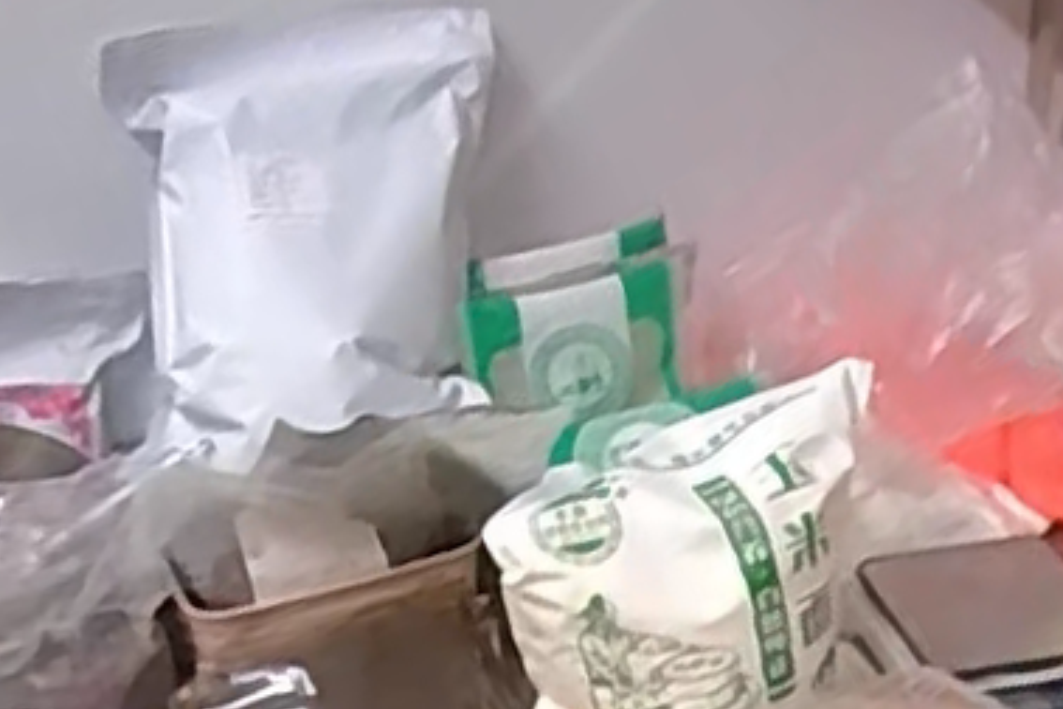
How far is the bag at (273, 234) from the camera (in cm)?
90.9
